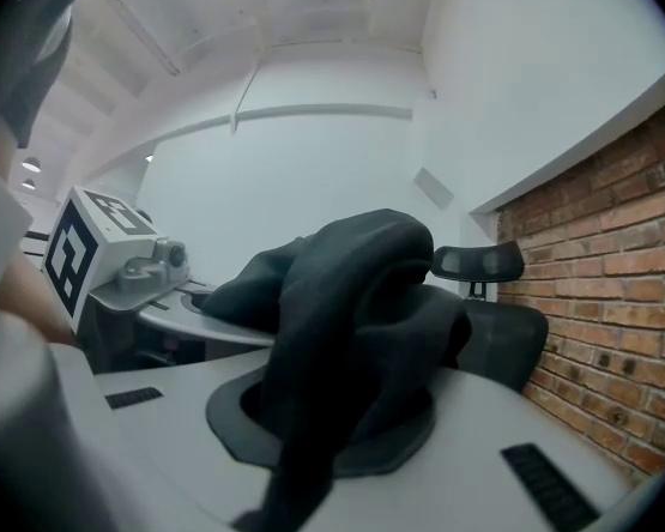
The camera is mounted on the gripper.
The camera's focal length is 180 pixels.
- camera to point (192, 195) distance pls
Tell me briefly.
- Estimated at 41.1 inches.
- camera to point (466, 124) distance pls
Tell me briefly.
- Estimated at 23.6 inches.
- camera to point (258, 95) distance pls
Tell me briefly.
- Estimated at 38.5 inches.
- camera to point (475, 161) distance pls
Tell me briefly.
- Estimated at 23.4 inches.
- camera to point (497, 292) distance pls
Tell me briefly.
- Estimated at 25.7 inches.
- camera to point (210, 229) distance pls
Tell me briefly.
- Estimated at 39.8 inches.
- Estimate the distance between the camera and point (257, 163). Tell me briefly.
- About 39.7 inches.
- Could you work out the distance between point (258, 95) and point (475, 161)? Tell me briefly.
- Straight line: 59.3 inches.
